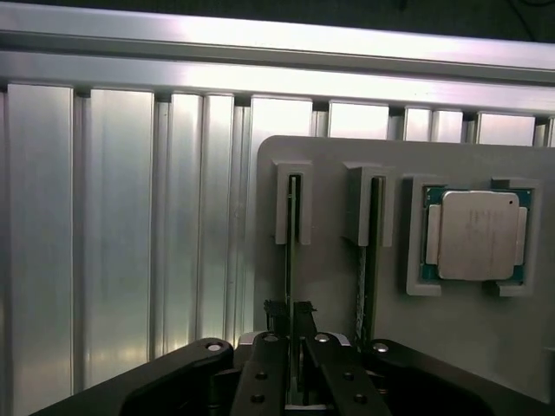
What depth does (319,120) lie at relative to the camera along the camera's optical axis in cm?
17.7

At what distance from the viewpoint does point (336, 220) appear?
6.72 inches

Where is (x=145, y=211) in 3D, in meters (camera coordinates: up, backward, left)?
(0.000, -0.175, 0.068)

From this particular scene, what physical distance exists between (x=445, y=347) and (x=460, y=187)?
0.09 metres

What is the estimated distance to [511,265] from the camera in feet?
0.54

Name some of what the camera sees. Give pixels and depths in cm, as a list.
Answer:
- holder (362,208): 15.1 cm
- square silver processor (474,233): 16.1 cm
- ribbed aluminium table (122,242): 17.6 cm
- ram (293,260): 14.9 cm

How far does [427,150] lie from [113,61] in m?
0.16

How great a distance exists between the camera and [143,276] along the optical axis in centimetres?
17.8

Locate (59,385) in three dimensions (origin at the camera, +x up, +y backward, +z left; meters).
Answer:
(-0.093, -0.180, 0.116)

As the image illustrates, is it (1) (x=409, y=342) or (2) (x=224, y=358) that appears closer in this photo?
(2) (x=224, y=358)

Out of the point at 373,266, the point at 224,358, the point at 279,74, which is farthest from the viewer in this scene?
the point at 279,74

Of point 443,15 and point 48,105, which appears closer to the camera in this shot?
point 48,105

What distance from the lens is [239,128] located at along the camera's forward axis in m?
0.17

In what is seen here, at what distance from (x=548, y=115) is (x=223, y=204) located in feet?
0.59

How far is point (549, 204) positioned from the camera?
17.6cm

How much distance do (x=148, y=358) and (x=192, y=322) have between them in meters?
0.03

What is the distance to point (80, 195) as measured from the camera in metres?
0.17

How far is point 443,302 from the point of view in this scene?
17.6 centimetres
